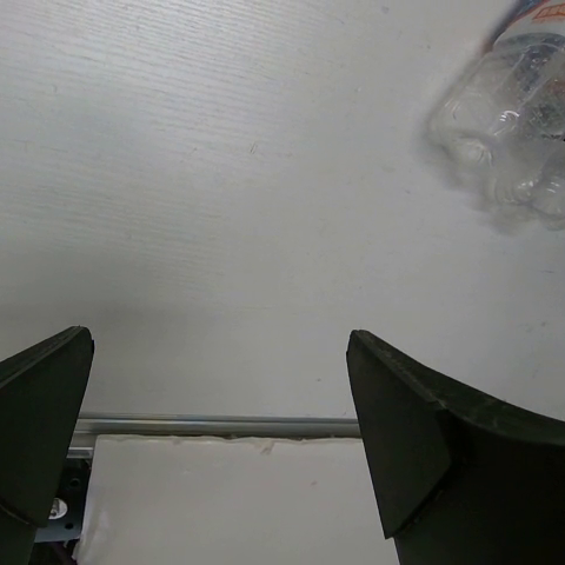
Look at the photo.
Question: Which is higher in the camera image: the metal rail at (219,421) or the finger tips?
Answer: the finger tips

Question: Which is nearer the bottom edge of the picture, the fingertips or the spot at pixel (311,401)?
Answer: the spot at pixel (311,401)

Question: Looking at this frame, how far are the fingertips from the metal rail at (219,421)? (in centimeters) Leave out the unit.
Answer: 23

